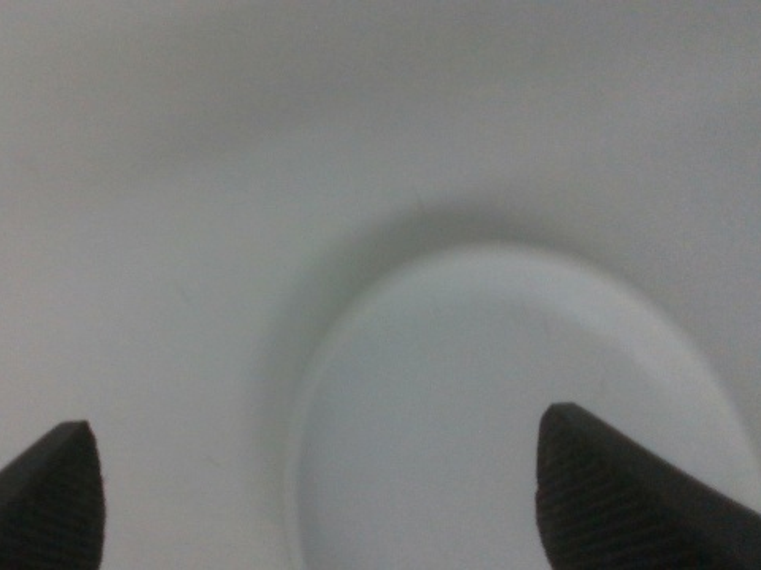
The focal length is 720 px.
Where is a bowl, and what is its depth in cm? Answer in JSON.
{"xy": [509, 428], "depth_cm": 29.7}
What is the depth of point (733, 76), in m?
0.399
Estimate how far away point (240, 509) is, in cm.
27.0
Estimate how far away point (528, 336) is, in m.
0.313
